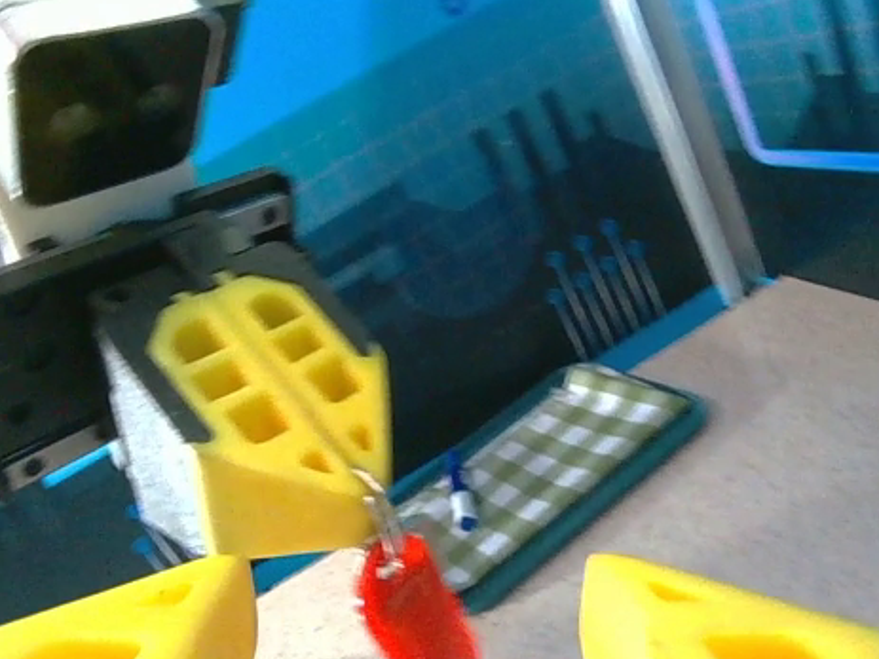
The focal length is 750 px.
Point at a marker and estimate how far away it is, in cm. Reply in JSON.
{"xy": [460, 496], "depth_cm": 71.4}
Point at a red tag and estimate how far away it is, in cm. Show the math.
Pixel: (416, 621)
Edges: (384, 652), (461, 606)
Size in pixels = √((461 - 384)² + (652 - 606)²) = 90 px
Real size ≈ 1.9 cm
Depth = focal length · real size / size in pixels = 750 · 1.9 / 90 = 15.8 cm
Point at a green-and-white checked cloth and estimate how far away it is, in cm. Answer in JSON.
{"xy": [595, 420], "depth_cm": 74.6}
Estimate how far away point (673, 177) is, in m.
0.858
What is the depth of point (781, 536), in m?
0.525
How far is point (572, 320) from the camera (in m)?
0.871
